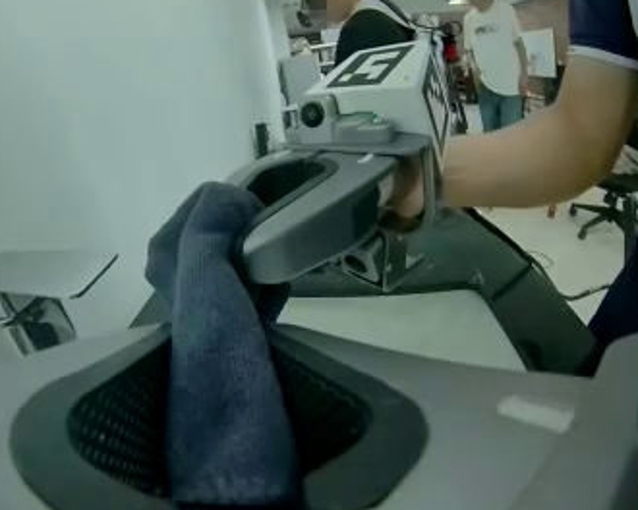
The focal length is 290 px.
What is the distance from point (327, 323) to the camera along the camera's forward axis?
32.1 cm

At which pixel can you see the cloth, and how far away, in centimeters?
(223, 356), 9.2 centimeters

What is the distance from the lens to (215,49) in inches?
28.32

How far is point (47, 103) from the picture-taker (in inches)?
6.33

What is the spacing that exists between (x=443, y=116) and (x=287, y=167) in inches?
4.54

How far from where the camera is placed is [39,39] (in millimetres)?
133

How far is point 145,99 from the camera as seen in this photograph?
1.115ft

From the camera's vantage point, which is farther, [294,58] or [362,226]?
[294,58]

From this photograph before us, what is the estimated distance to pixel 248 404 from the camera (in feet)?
0.29

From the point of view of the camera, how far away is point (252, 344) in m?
0.10

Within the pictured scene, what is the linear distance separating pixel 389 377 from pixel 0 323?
0.552ft

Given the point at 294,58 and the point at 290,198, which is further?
the point at 294,58

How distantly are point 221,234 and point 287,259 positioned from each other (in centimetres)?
2.8

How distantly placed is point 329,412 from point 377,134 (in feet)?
0.46

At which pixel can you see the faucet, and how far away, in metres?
[39, 286], 0.088 metres

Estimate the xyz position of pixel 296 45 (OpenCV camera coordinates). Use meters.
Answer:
(-0.138, -3.373, 4.079)

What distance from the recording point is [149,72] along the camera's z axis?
0.35 meters

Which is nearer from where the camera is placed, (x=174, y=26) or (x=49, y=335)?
(x=49, y=335)

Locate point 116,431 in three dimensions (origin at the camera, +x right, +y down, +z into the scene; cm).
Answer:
(-5.2, 5.5, 6.8)
